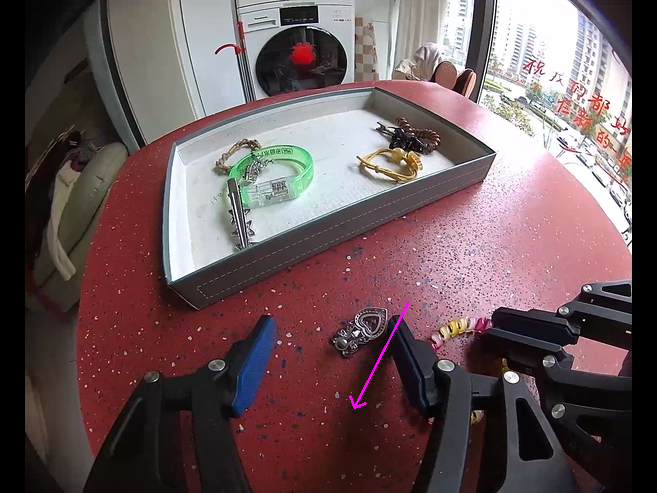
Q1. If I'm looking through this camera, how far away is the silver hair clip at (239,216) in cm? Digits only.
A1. 15.3

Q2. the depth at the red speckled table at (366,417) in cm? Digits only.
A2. 9.8

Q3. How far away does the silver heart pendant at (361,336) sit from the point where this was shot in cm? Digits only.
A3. 11.9

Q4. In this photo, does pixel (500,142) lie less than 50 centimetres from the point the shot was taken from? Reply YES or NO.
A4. YES.

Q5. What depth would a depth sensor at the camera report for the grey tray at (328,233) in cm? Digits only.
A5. 13.8

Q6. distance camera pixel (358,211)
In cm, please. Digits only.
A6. 13.4

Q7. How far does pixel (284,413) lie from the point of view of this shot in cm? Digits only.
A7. 10.0

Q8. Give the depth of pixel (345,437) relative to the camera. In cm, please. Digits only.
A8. 9.2

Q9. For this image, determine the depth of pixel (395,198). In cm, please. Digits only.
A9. 14.4

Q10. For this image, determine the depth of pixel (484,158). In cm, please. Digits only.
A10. 16.4

